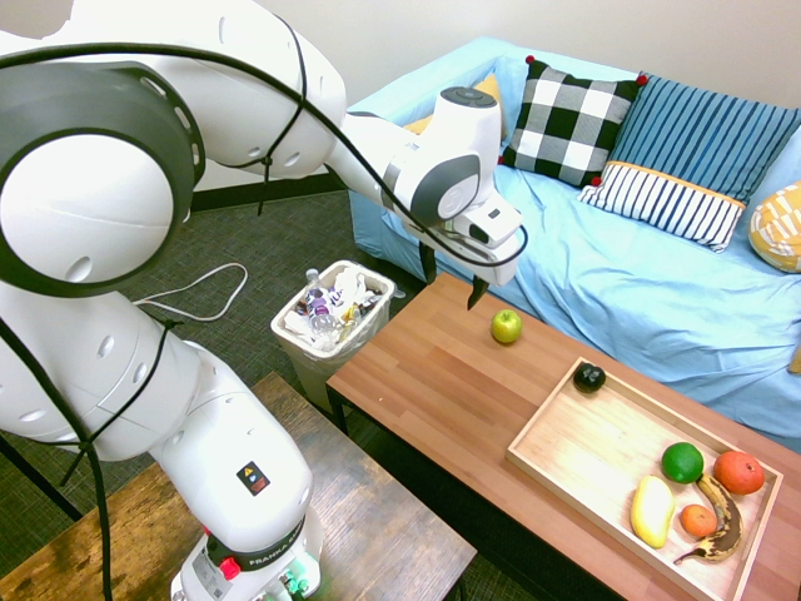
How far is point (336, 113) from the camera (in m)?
0.374
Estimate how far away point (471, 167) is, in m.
0.579
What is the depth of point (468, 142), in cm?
58.4
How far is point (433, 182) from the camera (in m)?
0.558
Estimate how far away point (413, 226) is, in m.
0.798
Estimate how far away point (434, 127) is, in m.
0.580
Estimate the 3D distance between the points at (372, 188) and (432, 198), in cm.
8.7
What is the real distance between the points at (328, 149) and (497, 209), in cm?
34.7
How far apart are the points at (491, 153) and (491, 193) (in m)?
0.070
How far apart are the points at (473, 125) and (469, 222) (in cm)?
13.6
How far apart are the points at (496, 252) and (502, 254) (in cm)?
0.9
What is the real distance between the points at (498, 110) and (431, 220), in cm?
15.8
